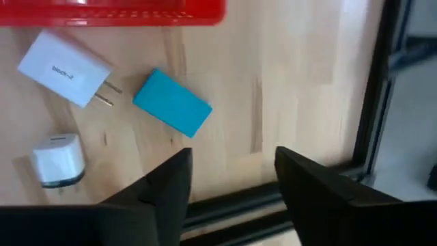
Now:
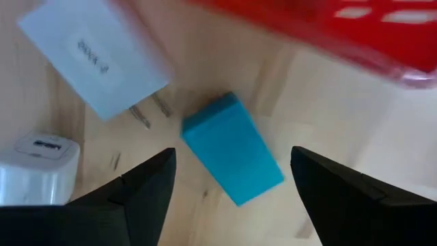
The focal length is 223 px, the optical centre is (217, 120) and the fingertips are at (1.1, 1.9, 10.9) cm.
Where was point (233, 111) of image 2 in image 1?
[155, 76]
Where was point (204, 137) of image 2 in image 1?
[147, 97]
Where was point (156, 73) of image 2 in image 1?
[99, 69]
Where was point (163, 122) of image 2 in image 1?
[120, 99]
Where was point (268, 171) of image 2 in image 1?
[200, 108]
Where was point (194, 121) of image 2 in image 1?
[137, 90]
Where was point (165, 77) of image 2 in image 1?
[106, 69]
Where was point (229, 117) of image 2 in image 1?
[155, 80]
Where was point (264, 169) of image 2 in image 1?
[196, 107]
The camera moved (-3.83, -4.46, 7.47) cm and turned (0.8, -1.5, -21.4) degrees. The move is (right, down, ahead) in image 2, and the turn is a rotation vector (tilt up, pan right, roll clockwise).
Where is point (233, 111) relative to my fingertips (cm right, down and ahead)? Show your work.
Match in image 1: (155, 76)
Lens distortion: small
Without the rotation = (155, 76) rotated by (-0.8, 1.5, 21.4) degrees = (181, 61)
Shift in x = 181 − 233 = -52 px
Pixels from centre = 181 − 217 = -36 px
Depth = (focal length × move right − pixels from centre × move ahead) ÷ shift = (223 × (-3.83) − (-36) × 7.47) ÷ (-52) = (-854.09 − (-268.92)) ÷ (-52) = -585.17 ÷ (-52) = 11.3 cm
Right of the camera = (x − centre x) × depth ÷ focal length = (233 − 217) × 11.3 ÷ 223 = 0.8 cm
Down from the camera = (y − centre y) × depth ÷ focal length = (111 − 120) × 11.3 ÷ 223 = -0.5 cm
Offset = (right, down, depth) − fingertips = (0.8, -0.5, 11.3) − (1.1, 1.9, 10.9) = (-0.3, -2.4, 0.4) cm
Between the fingers? no
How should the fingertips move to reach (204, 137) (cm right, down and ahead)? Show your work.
Match in image 1: (147, 97)
Lens distortion: small
Without the rotation = (147, 97) rotated by (-0.8, 1.5, 21.4) degrees = (166, 78)
Shift in y = 78 − 137 = -59 px
Pixels from centre = 78 − 120 = -42 px
Depth = (focal length × move down − pixels from centre × move ahead) ÷ shift = (223 × (-4.46) − (-42) × 7.47) ÷ (-59) = (-994.58 − (-313.74)) ÷ (-59) = -680.84 ÷ (-59) = 11.5 cm
Right of the camera = (x − centre x) × depth ÷ focal length = (204 − 217) × 11.5 ÷ 223 = -0.7 cm
Down from the camera = (y − centre y) × depth ÷ focal length = (137 − 120) × 11.5 ÷ 223 = 0.9 cm
Offset = (right, down, depth) − fingertips = (-0.7, 0.9, 11.5) − (1.1, 1.9, 10.9) = (-1.8, -1.0, 0.6) cm
Between the fingers? maybe
